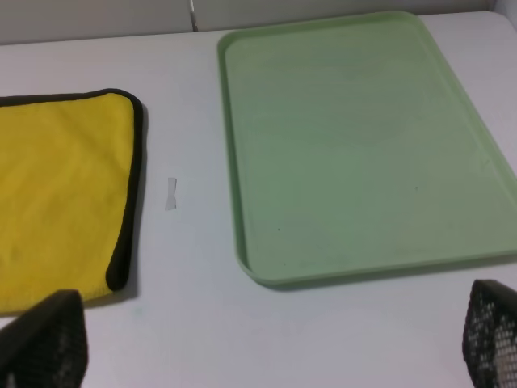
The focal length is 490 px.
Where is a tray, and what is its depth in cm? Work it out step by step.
Location: (355, 145)
Opposite edges: (231, 163), (488, 130)
Apparent span = sqrt((488 - 231)^2 + (163 - 130)^2) = 259 px
Real span ≈ 27.6 cm
Distance from the camera = focal length * real span / apparent span = 490 * 27.6 / 259 = 52.2 cm
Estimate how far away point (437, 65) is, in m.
0.606
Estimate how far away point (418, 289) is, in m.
0.417
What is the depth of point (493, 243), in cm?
44.1
